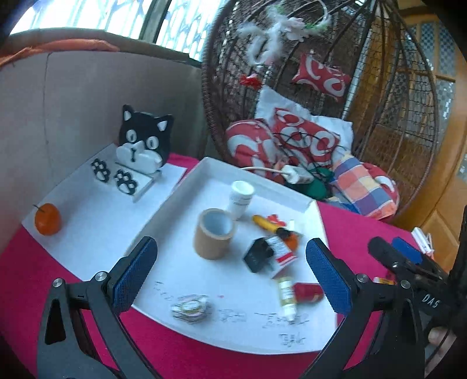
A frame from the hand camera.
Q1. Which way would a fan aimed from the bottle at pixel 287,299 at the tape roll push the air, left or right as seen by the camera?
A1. left

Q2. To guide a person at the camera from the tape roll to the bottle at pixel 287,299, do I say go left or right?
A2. right

